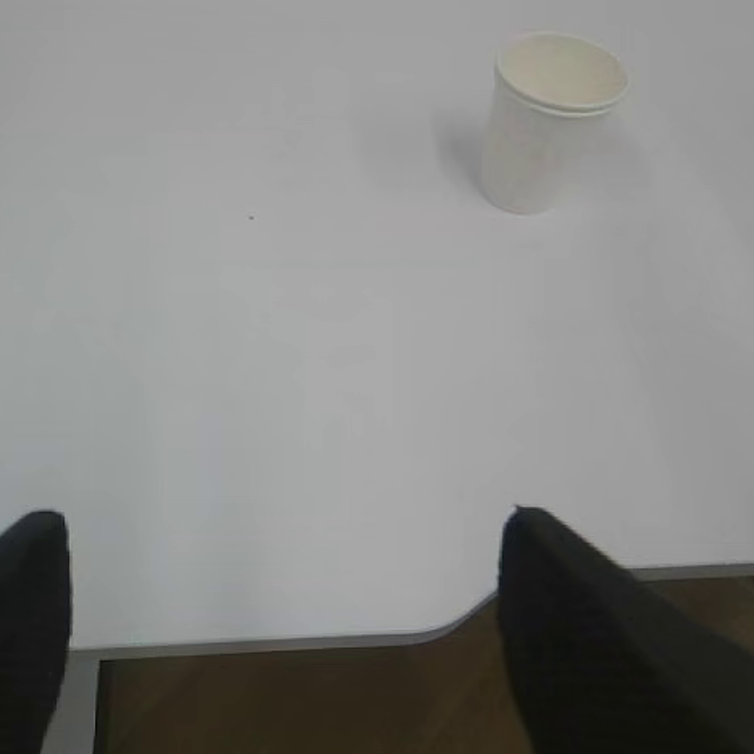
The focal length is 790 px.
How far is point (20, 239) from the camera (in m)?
0.482
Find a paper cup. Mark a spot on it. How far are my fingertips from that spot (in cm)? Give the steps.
Where the fingertips would meet: pixel (286, 570), depth ≈ 12.0 cm
Paper cup: pixel (556, 81), depth ≈ 47.6 cm
Ahead = object depth - fingertip depth = 47.6 - 12.0 = 35.6 cm
Right of the fingertips ≈ 16.7 cm
Down from the fingertips ≈ -19.8 cm
Total distance = sqrt(ahead^2 + right^2 + down^2) = sqrt(35.6^2 + 16.7^2 + (-19.8)^2) = 44.0 cm
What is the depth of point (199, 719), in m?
1.057
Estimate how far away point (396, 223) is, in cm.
50.1
